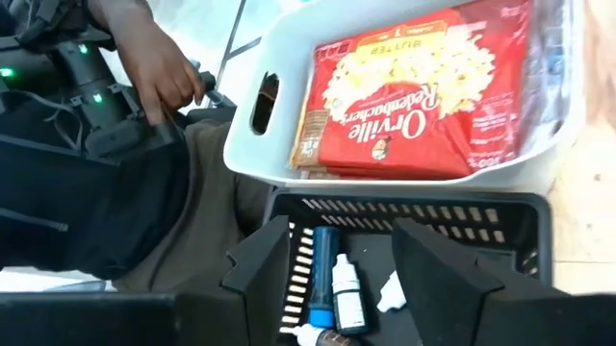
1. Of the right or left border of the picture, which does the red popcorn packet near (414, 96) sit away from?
Left
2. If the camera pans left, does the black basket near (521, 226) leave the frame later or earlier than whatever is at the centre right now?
Earlier
